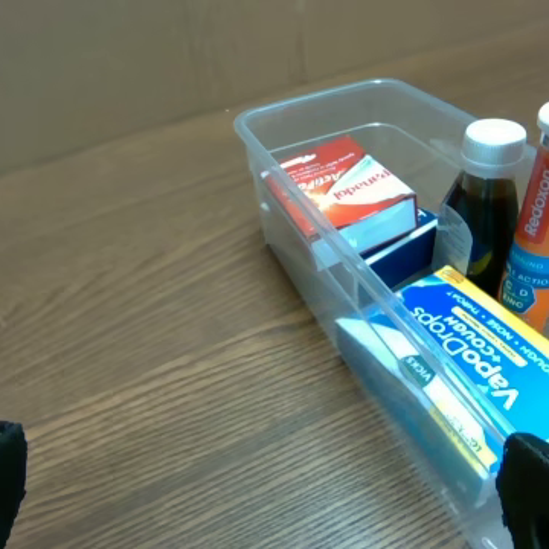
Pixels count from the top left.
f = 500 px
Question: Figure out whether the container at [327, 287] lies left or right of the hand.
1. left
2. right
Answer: 2

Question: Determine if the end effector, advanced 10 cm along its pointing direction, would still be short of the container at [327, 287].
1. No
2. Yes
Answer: 2

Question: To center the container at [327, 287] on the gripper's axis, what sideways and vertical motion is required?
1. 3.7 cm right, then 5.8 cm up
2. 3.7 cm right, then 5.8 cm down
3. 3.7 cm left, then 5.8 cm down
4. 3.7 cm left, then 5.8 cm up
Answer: 2

